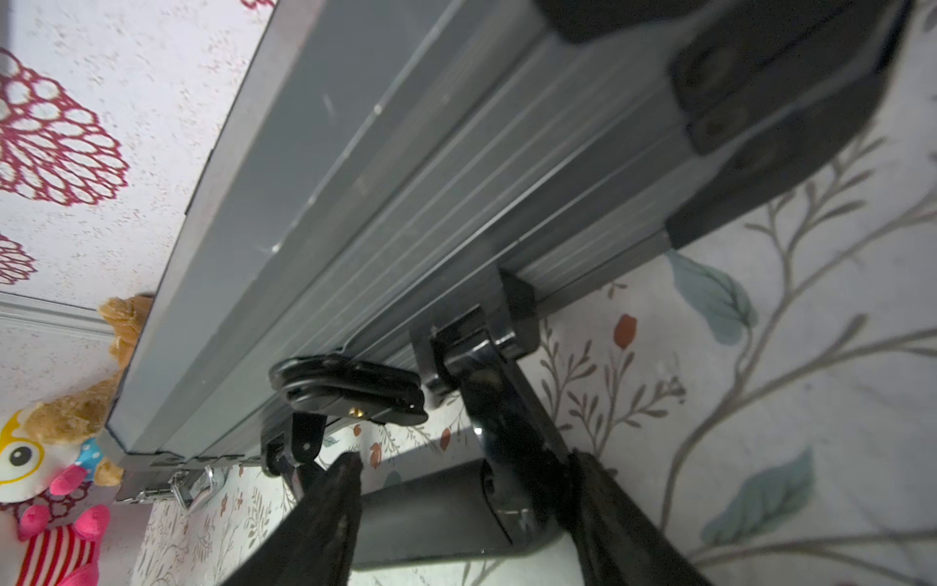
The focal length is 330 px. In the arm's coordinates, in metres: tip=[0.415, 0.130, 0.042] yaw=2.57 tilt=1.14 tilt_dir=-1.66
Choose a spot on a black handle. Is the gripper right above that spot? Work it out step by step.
Black handle: at (446, 513)
Where the gripper would land: (475, 473)
Offset right in the image ≈ -0.015 m
Offset up in the image ≈ -0.011 m
Image right, in the arm's axes = (cos(yaw), sin(yaw)) = (cos(2.57), sin(2.57)) = (-0.841, 0.541)
Image up, in the arm's axes = (-sin(yaw), cos(yaw)) = (-0.541, -0.841)
Move = offset right · image right + offset up · image up = -0.015 · (-0.841, 0.541) + (-0.011) · (-0.541, -0.841) = (0.019, 0.001) m
Target = tip + move = (0.415, 0.130) + (0.019, 0.001) = (0.434, 0.131) m
Distance to move = √(0.019² + 0.001²) = 0.019 m
Lined up (within 0.02 m)? 0.019 < 0.02, so yes
